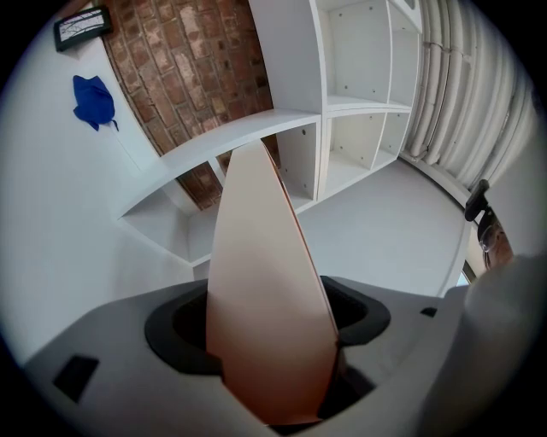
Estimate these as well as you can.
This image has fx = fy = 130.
Seen from the camera, which is farther off, the point at (180, 155) or the point at (286, 238)? Reply in plain English.

Between the point at (180, 155) and the point at (286, 238), the more distant from the lens is the point at (180, 155).

How far does the point at (324, 227) lie from the point of view of this shot? Reply in plain English.

Looking through the camera, the point at (324, 227) is about 71.6 cm away.

If you measured from the camera, how much farther would the point at (267, 195) be than the point at (328, 325)? Reply in plain English.

In this image, the point at (267, 195) is behind the point at (328, 325) by roughly 6.8 cm.

Which one is more distant from the lens: the point at (340, 253) or the point at (168, 119)? Reply in plain English.

Comparing the point at (168, 119) and the point at (340, 253), the more distant object is the point at (340, 253).

From the point at (328, 325), how far is the point at (324, 227)? Reply in plain English.

The estimated distance from the point at (324, 227) to the point at (328, 325) is 71.4 cm.

